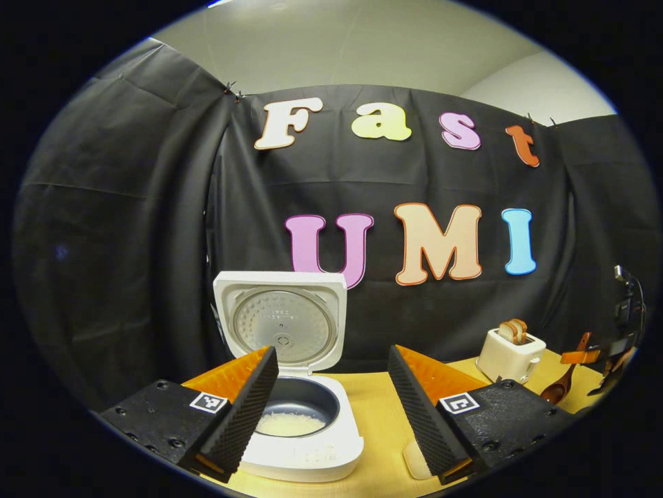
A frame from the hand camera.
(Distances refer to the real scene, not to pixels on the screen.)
- What is the Euclidean distance between the spot at (x=355, y=228) and the spot at (x=380, y=119)?
- 20.3 in
- Distance from the spot at (x=459, y=185) to the spot at (x=197, y=297)?
- 40.4 in
- Quick check: how far is the spot at (x=371, y=232) from the spot at (x=368, y=173)?
- 9.3 in
- Estimate the distance from the camera to the spot at (x=387, y=171).
- 28.0 in
